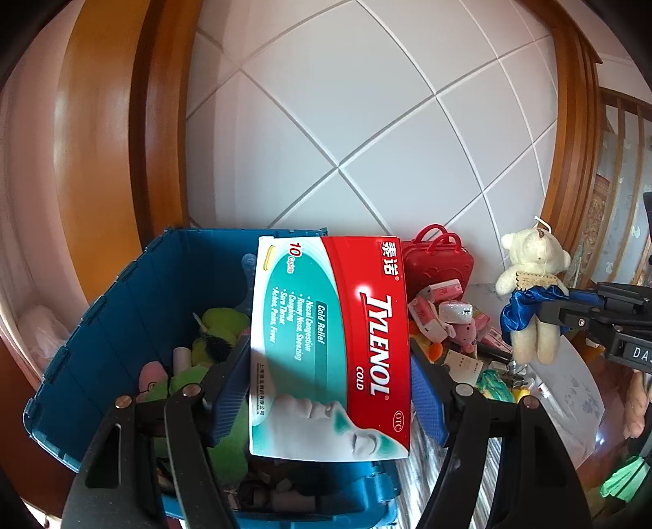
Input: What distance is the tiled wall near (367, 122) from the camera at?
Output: I'd estimate 62.1 centimeters.
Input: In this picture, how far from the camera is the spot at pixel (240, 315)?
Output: That's 62.4 centimeters.
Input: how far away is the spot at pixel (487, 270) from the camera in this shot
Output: Close to 102.5 centimeters.
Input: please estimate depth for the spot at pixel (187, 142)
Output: It's 54.7 centimeters away.
